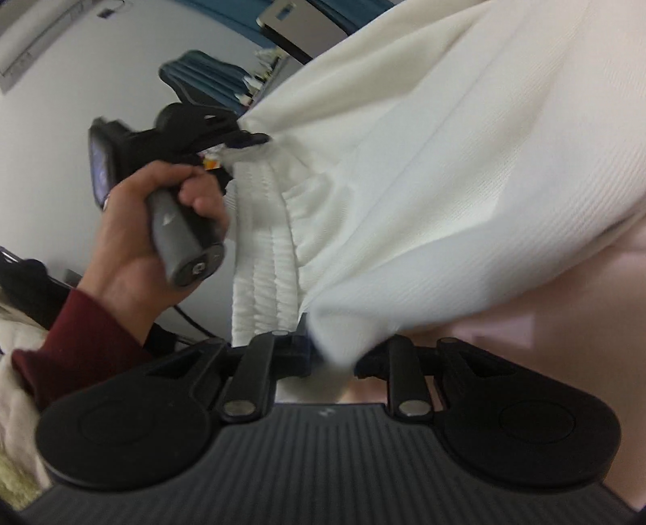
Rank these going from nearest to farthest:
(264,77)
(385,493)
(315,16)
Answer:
(385,493), (315,16), (264,77)

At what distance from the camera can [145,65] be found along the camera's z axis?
47.21 inches

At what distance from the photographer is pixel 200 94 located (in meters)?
1.320

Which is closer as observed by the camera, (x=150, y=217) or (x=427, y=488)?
(x=427, y=488)

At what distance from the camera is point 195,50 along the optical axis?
1326 millimetres

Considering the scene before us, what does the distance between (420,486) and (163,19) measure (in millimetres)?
2248

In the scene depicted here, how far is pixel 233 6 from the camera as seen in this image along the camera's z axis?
4.231 ft

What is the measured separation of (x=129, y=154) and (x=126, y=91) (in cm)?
151.3

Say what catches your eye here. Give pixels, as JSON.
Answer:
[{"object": "white garment", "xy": [403, 170]}]

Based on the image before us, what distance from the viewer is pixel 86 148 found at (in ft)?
3.453

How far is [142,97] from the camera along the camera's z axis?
1.184 metres

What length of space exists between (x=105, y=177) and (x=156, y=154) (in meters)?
0.050

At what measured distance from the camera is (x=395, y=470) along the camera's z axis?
0.042 metres

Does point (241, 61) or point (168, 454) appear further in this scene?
point (241, 61)

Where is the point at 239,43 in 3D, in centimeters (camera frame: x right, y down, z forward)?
(-58.3, -135.8, 153.7)

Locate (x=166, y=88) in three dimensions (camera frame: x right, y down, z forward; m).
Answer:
(-0.873, -0.883, 1.259)

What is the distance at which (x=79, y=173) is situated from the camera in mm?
1037

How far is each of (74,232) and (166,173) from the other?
1.336 m
